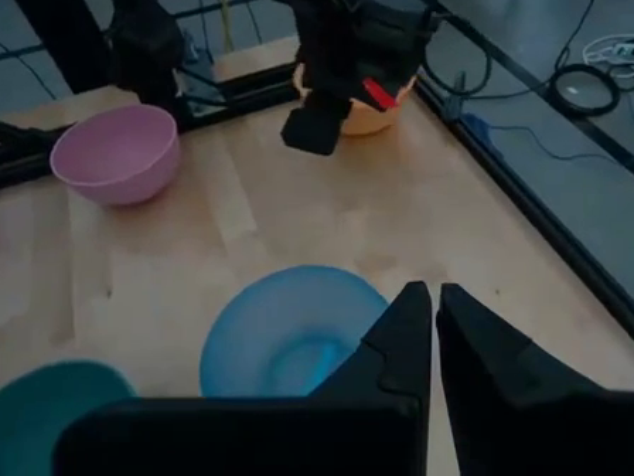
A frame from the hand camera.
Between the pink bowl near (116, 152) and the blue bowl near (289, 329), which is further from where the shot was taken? pink bowl
